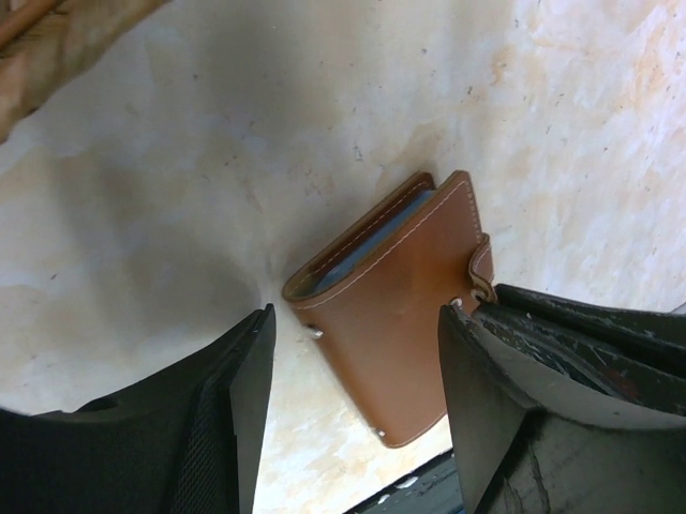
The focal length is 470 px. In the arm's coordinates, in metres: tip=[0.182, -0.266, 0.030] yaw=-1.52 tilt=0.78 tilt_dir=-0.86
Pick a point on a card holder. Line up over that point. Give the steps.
Card holder: at (405, 265)
Spot straight below the gripper: (346, 311)
Offset right in the image ≈ 0.024 m
Offset up in the image ≈ 0.010 m
Image right, in the arm's axes = (cos(yaw), sin(yaw)) = (cos(-1.52), sin(-1.52)) = (0.051, -0.999)
Image up, in the arm's axes = (-sin(yaw), cos(yaw)) = (0.999, 0.051)
Move = offset right × image right + offset up × image up = 0.024 × (0.051, -0.999) + 0.010 × (0.999, 0.051) = (0.011, -0.023) m
Target = tip + move = (0.182, -0.266) + (0.011, -0.023) = (0.193, -0.289) m
Length of the move = √(0.011² + (-0.023)²) = 0.025 m
Lined up before the move (within 0.02 m)? 0.025 ≥ 0.02, so no
